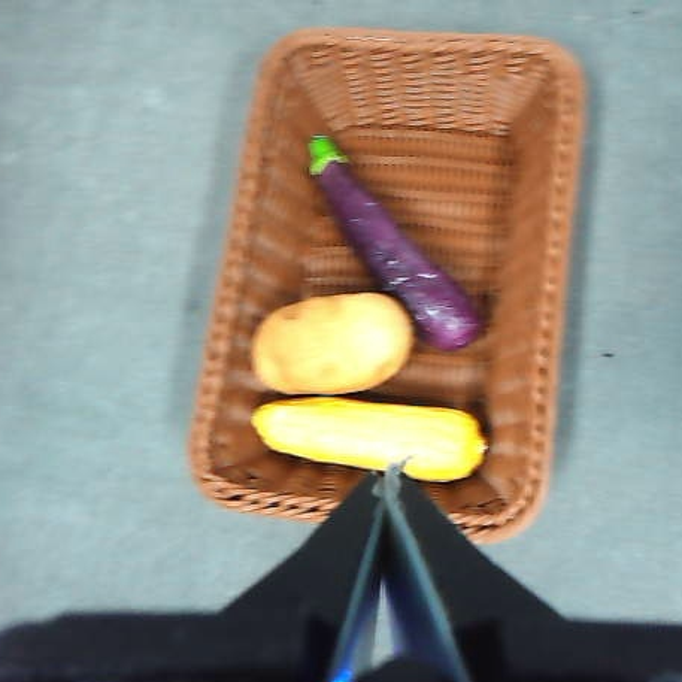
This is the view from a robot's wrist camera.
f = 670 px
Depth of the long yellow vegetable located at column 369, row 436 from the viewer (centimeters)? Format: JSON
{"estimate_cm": 37.5}
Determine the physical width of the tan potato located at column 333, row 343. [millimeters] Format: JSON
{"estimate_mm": 56}
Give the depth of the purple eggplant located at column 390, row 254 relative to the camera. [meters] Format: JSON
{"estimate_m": 0.394}
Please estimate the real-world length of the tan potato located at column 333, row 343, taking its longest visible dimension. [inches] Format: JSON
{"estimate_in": 3.7}
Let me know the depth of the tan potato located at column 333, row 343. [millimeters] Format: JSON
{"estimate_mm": 367}
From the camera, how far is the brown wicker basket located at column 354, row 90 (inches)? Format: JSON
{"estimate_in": 17.2}
